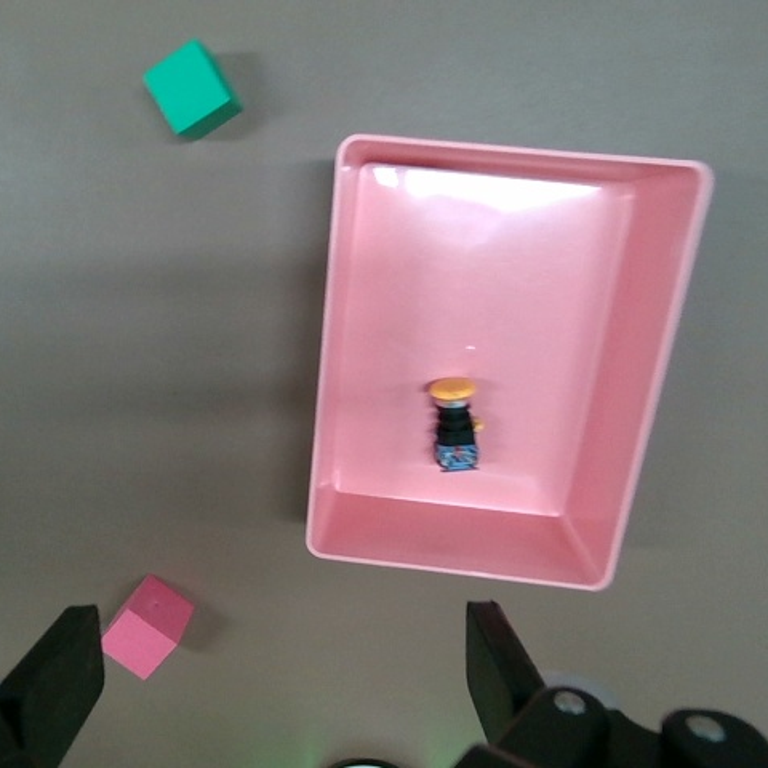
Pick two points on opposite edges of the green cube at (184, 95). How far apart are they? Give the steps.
Actual span ≈ 5.2 cm
Edges: (161, 109), (222, 73)
Span in pixels = √((222 - 161)² + (109 - 73)²) = 71 px
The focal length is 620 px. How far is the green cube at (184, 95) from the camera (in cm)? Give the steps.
Distance = focal length · actual span / span in pixels = 620 · 5.2 / 71 = 45.4 cm
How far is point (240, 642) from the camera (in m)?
0.66
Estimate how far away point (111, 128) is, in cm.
51.4
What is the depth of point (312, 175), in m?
0.51
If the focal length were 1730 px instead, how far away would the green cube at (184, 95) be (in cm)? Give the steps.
Distance = focal length · actual span / span in pixels = 1730 · 5.2 / 71 = 126.7 cm
